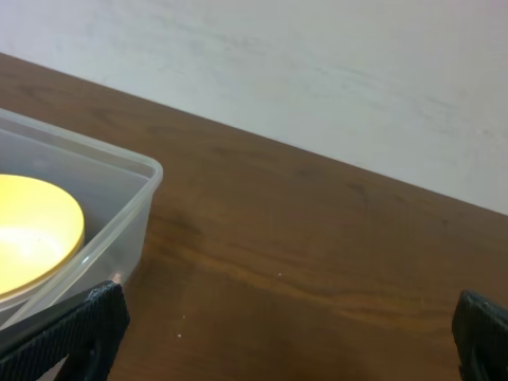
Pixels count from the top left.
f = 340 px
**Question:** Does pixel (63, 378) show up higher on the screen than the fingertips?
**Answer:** no

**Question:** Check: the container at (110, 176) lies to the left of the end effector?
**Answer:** yes

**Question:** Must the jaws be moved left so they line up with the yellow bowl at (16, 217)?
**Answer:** yes

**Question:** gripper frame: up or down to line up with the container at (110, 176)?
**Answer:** down

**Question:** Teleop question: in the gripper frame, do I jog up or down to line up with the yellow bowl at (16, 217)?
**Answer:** down

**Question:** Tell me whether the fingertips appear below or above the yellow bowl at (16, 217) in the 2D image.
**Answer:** below

